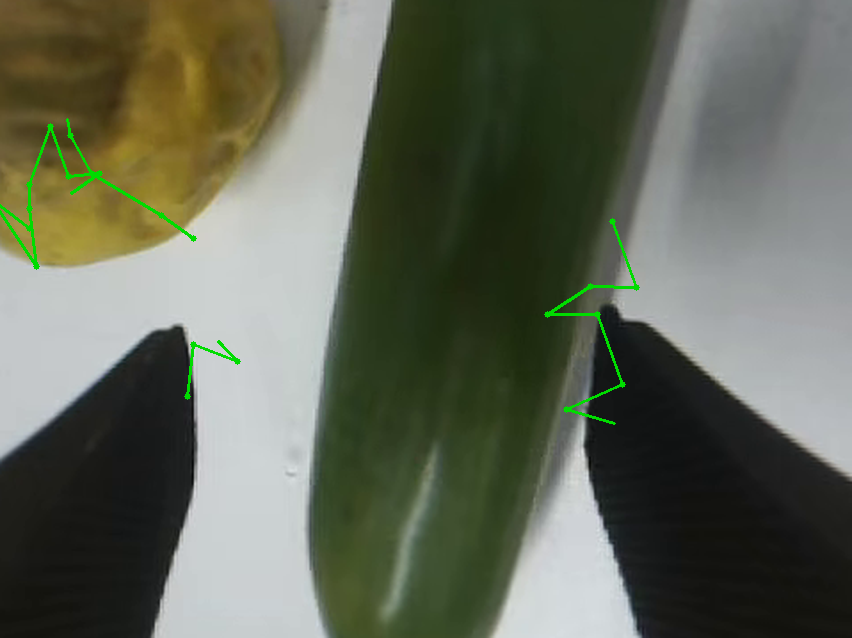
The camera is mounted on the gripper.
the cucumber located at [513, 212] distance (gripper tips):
1.2 inches
